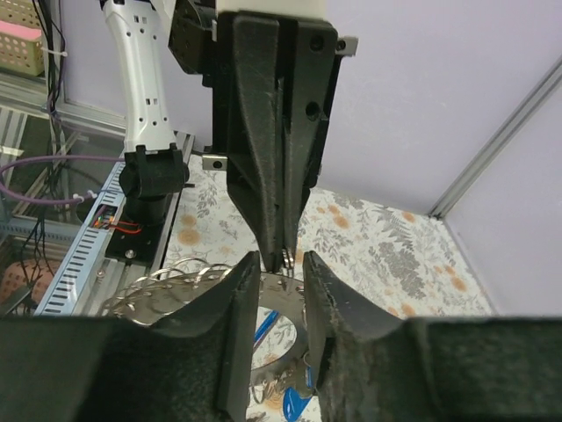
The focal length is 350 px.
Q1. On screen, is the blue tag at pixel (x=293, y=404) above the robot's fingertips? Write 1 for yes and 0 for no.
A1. 0

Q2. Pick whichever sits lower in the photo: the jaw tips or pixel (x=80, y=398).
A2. pixel (x=80, y=398)

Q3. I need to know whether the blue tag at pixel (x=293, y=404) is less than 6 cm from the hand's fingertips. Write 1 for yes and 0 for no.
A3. 0

